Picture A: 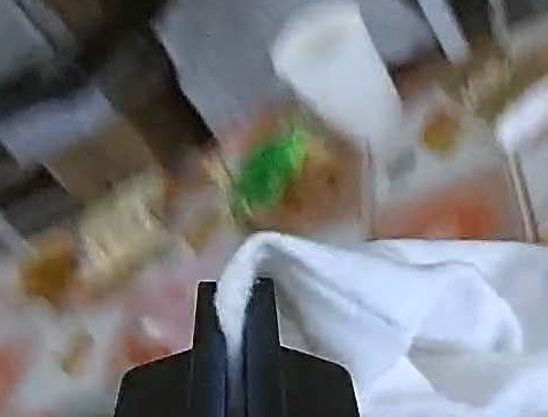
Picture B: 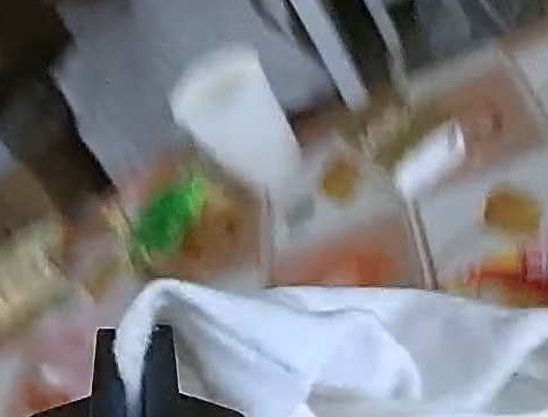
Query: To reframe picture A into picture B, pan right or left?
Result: Right
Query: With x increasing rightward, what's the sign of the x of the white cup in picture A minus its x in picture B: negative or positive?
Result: Positive
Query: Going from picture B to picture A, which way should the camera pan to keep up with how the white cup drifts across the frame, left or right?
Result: Right
